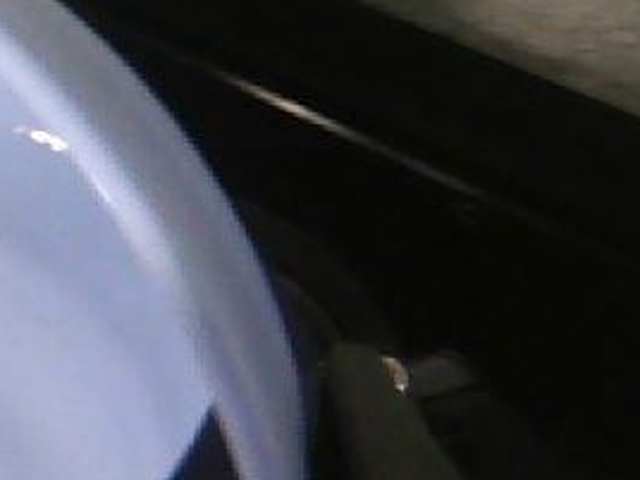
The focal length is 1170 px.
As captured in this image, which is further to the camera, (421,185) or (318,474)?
(421,185)

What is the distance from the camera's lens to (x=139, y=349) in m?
0.139

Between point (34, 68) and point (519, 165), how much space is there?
262 mm

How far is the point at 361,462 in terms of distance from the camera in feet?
0.304

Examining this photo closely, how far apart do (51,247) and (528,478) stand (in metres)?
0.215

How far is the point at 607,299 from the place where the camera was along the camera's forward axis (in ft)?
1.088

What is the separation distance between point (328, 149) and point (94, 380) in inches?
8.73

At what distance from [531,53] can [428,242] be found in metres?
0.067

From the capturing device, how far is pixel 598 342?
33.0 centimetres

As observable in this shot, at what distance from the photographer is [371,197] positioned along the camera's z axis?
35.2 cm

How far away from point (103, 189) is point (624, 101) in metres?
0.272

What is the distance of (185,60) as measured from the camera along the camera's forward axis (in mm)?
379

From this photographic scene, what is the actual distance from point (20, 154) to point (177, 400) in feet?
0.113

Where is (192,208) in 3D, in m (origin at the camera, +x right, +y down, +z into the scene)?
(-0.011, -0.003, 0.101)

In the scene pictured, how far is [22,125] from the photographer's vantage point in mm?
137

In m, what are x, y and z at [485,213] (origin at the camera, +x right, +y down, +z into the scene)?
(0.049, -0.008, 0.344)

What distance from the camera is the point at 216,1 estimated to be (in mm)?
382

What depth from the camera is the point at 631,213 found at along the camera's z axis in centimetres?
33.4

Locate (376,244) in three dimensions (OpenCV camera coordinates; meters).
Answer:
(0.017, 0.001, 0.348)
